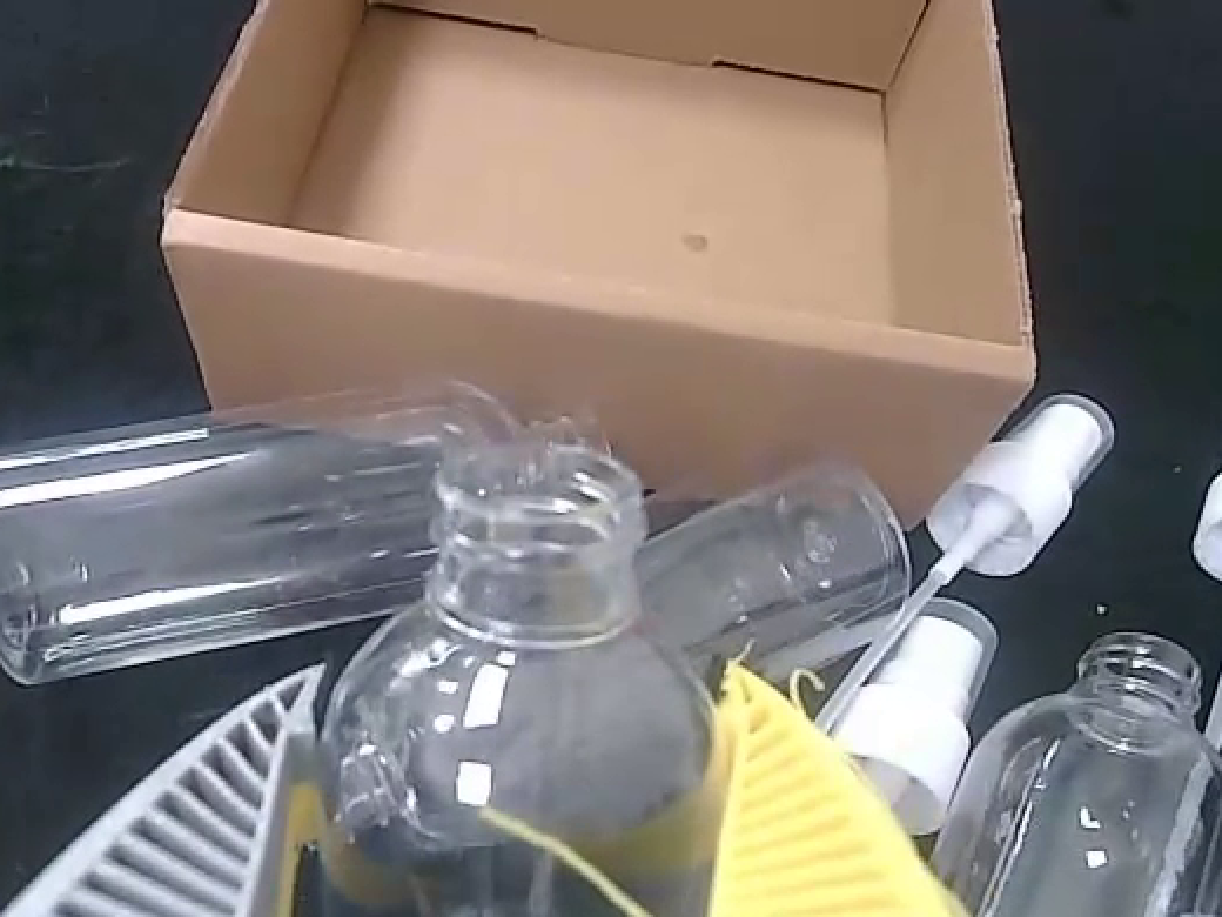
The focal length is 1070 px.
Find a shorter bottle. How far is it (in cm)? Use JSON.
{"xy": [774, 553], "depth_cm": 19.4}
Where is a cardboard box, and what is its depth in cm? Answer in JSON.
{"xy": [586, 353], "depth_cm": 19.4}
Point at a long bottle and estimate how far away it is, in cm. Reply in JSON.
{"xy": [212, 530], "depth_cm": 18.2}
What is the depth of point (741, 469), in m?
0.215
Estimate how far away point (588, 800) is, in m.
0.106
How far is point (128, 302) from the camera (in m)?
0.272
